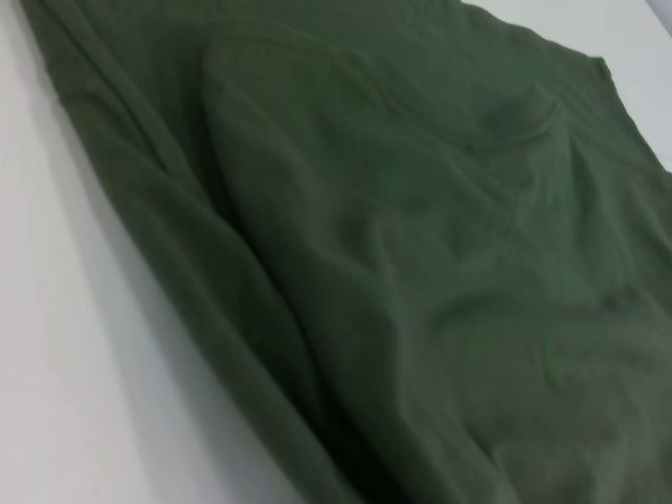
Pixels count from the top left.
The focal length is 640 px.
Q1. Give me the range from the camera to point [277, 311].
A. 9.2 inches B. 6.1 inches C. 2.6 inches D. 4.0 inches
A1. A

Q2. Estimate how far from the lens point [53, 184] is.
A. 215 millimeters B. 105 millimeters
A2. A

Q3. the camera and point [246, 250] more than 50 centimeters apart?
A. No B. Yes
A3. A

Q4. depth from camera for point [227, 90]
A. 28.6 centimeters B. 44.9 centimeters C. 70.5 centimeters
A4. A

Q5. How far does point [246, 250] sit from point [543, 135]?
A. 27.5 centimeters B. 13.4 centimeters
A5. A

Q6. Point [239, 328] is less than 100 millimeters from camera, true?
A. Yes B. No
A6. B

